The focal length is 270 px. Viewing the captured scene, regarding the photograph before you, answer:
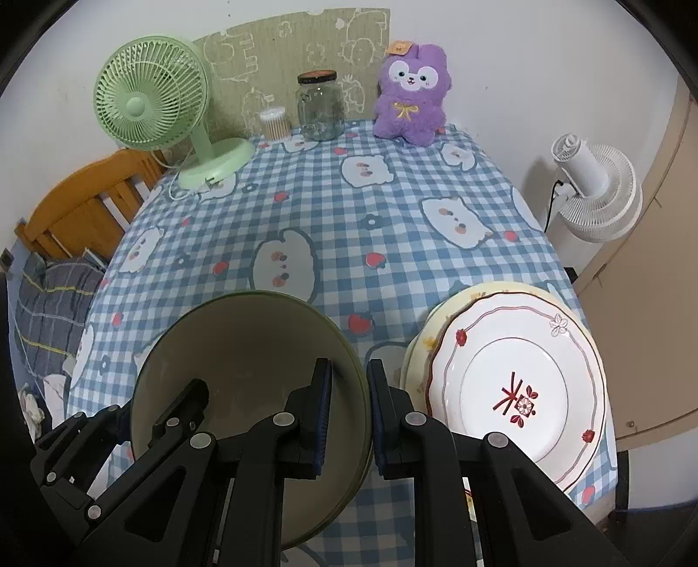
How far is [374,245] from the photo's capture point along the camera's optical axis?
1.000ft

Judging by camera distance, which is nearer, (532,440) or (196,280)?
(532,440)

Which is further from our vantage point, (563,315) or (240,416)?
(563,315)

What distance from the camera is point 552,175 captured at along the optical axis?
59.0cm

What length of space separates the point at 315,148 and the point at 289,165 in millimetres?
72

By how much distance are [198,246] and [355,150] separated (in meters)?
0.309

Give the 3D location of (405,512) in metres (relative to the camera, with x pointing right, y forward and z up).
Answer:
(0.046, 0.162, -0.171)

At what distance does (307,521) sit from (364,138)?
1.791ft

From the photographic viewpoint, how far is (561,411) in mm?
164

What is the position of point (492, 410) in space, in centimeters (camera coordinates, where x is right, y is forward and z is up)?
(11.4, 17.7, -8.8)

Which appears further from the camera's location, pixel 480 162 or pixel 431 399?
pixel 480 162

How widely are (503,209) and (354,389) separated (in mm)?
365

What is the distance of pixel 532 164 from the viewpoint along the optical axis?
22.47 inches

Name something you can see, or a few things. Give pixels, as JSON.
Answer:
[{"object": "white fan", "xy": [598, 192]}]

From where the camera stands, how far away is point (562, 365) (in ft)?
0.596

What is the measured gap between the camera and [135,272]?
31.5 cm

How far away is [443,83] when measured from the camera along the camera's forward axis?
0.346 meters

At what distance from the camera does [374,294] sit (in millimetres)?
271
